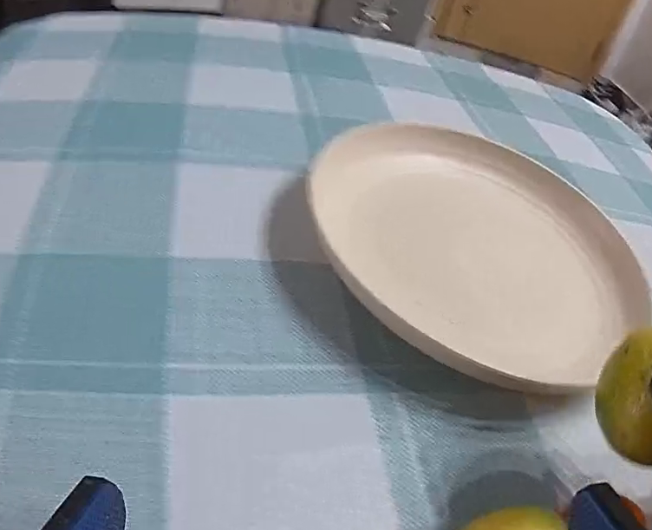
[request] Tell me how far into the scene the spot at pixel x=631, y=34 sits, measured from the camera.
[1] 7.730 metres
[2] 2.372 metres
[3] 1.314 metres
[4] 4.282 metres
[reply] [2] 2.372 metres
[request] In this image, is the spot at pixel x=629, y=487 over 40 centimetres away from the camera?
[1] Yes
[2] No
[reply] [2] No
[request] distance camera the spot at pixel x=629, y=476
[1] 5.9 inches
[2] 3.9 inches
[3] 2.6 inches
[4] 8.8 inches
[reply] [4] 8.8 inches
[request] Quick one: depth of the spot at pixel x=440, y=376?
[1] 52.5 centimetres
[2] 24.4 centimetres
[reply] [2] 24.4 centimetres
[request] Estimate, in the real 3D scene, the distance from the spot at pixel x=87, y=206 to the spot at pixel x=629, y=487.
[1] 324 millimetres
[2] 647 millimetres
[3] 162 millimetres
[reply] [1] 324 millimetres
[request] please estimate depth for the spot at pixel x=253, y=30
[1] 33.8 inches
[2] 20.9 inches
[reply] [2] 20.9 inches
